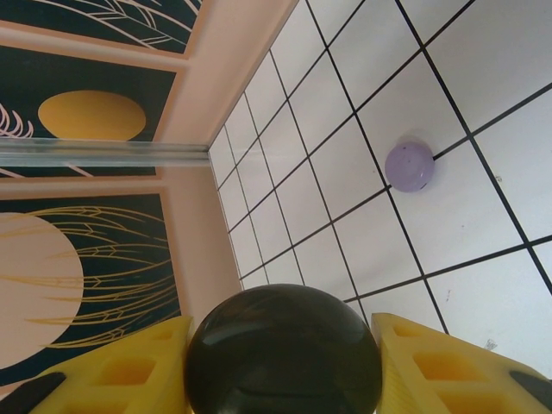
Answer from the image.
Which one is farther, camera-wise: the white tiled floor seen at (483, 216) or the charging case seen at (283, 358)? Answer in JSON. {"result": "white tiled floor"}
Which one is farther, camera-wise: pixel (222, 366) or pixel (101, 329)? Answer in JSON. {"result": "pixel (101, 329)"}
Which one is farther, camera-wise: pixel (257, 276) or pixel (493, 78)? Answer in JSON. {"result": "pixel (257, 276)"}
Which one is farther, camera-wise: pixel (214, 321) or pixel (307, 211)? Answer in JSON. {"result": "pixel (307, 211)"}
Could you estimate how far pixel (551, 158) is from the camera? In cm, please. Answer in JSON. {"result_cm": 24.7}
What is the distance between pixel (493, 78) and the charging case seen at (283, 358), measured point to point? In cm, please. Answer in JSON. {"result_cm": 30.0}
